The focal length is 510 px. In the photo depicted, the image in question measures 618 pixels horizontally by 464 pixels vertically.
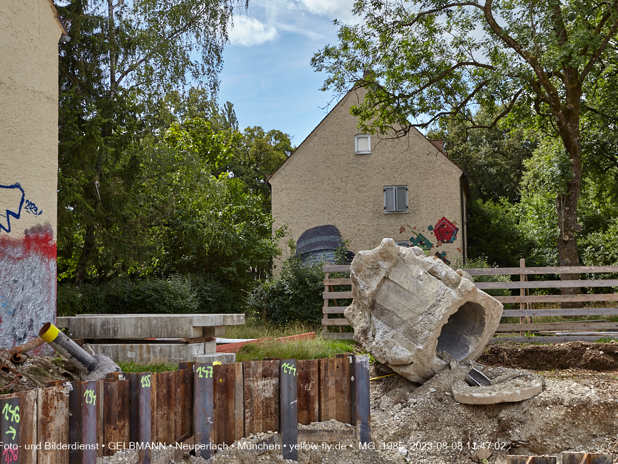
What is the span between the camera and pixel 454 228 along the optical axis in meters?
18.6

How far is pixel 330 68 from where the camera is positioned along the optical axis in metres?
15.2

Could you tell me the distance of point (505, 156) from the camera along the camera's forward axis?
31.2 meters

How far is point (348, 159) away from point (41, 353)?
1472 centimetres

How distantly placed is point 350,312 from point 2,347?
4560 mm

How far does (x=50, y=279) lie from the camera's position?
6.75 m

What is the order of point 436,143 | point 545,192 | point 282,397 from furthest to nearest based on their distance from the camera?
point 436,143 > point 545,192 > point 282,397

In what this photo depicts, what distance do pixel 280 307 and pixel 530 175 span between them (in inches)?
595

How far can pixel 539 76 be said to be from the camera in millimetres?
13379

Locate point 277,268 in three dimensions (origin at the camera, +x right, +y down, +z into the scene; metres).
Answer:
(-1.21, 1.39, 19.59)

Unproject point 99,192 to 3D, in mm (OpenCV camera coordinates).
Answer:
(-4525, -852, 11203)

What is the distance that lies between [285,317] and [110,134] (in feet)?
19.4

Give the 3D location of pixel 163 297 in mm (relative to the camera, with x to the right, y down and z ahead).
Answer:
(-3620, 1637, 12873)

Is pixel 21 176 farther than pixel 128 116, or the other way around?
pixel 128 116

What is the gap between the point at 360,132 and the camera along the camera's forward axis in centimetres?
1944

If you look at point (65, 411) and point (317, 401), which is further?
point (317, 401)

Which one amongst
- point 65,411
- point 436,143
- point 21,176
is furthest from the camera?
point 436,143

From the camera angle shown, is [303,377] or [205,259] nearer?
[303,377]

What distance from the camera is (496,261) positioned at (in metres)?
23.7

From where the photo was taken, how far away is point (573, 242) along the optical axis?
13.8 meters

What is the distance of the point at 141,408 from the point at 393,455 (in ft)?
9.78

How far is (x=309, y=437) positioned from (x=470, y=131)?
2818 centimetres

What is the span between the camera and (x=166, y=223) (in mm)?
15495
